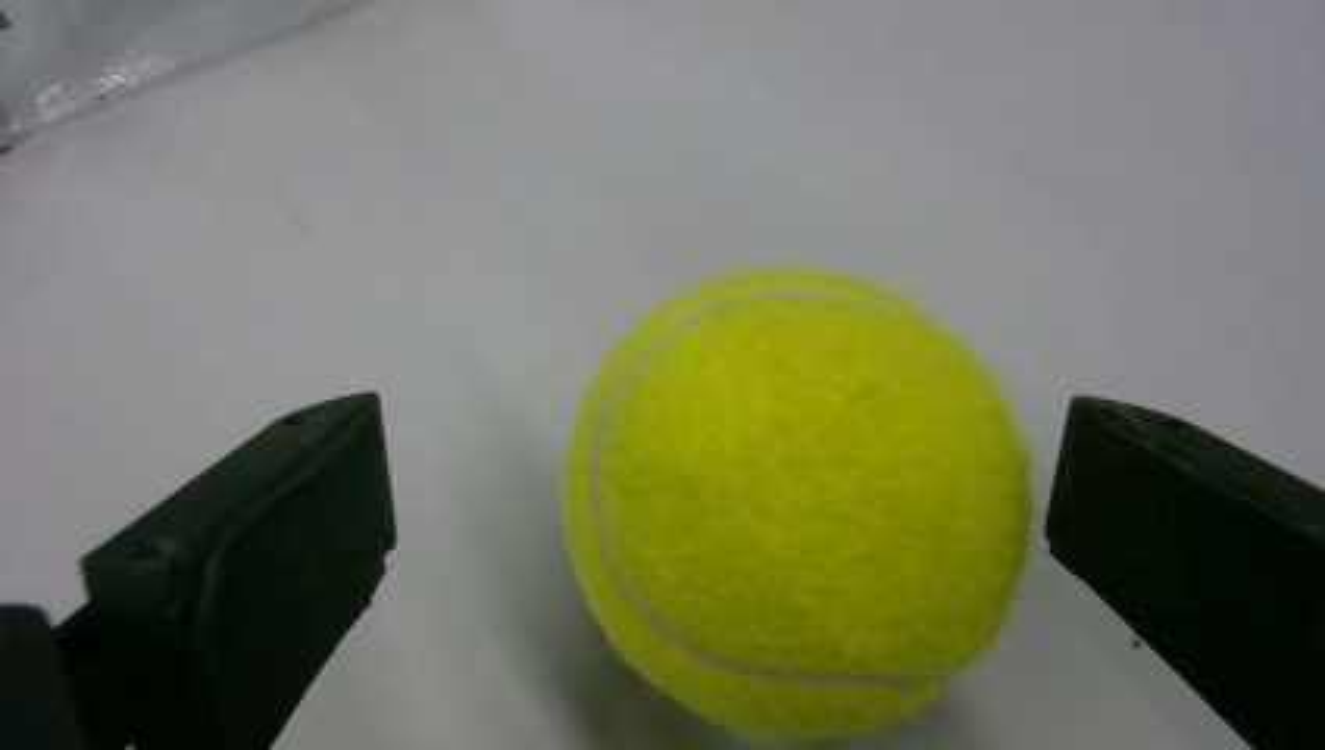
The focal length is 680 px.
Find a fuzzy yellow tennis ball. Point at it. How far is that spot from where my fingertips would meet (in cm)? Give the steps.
Where the fingertips would meet: pixel (715, 413), depth ≈ 11.2 cm
Fuzzy yellow tennis ball: pixel (798, 504), depth ≈ 7.3 cm
Ahead = object depth − fingertip depth = 7.3 − 11.2 = -3.9 cm
Right of the fingertips ≈ 0.6 cm
Down from the fingertips ≈ 0.8 cm
Distance = √(ahead² + right² + down²) = √((-3.9)² + 0.6² + 0.8²) = 4.0 cm
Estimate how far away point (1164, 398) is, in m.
0.148
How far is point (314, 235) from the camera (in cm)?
17.1
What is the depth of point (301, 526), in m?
0.068
